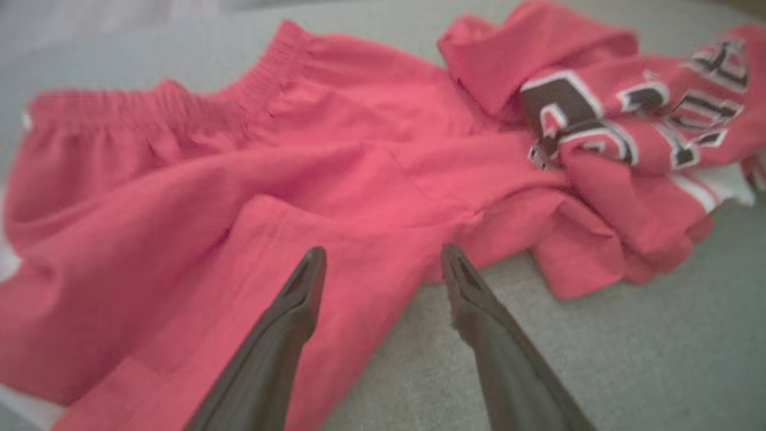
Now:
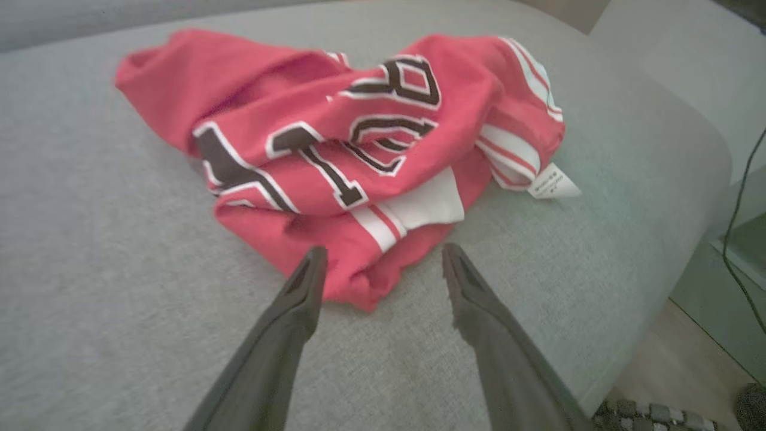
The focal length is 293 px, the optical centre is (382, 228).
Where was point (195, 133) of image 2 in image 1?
[526, 87]
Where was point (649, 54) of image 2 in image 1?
out of view
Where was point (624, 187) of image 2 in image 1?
out of view
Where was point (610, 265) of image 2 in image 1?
out of view
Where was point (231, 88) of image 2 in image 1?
[569, 52]
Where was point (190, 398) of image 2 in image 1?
hidden
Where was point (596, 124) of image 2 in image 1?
out of view
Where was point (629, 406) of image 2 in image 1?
out of view
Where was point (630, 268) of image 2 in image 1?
out of view
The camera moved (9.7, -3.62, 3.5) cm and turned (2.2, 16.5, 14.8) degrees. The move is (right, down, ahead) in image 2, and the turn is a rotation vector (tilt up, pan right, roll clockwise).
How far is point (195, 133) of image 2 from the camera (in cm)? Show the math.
In image 1: (526, 87)
Lens distortion: small
Without the rotation = (526, 87) rotated by (-2.2, -16.5, -14.8) degrees = (397, 92)
Disparity in x = 397 − 195 = 202 px
Pixels from centre = 397 − 382 = 15 px
Depth = (focal length × move right − pixels from centre × move ahead) ÷ disparity = (293 × 9.7 − 15 × 3.5) ÷ 202 = (2842.1 − 52.5) ÷ 202 = 2789.6 ÷ 202 = 13.8 cm
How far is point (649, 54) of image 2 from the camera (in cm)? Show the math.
In image 1: out of view, so can't triangulate
Depth by eye ≈ 60.8 cm
